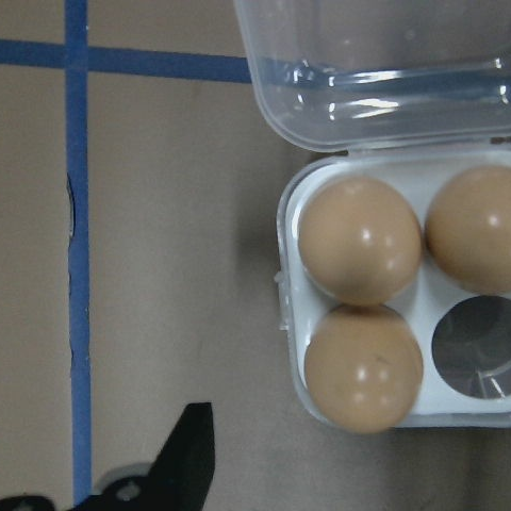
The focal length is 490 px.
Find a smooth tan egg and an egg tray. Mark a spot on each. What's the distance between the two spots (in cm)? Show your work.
Smooth tan egg: at (360, 244), depth ≈ 15.1 cm
Egg tray: at (417, 172), depth ≈ 16.8 cm
Gap in the image plane ≈ 3.3 cm
Depth gap = 16.8 - 15.1 = 1.7 cm
Straight-line distance = √(gap in the image plane² + depth gap²) = √(3.3² + 1.7²) = 3.7 cm
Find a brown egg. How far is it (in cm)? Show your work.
Location: (363, 357)
Edges: (305, 369), (422, 369)
Size in the image = 422 - 305 = 117 px
Physical size ≈ 4.0 cm
Depth = focal length × physical size / size in the image = 490 × 4.0 / 117 = 16.8 cm
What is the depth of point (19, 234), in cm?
22.4
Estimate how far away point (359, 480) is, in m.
0.23
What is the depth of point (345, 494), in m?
0.23
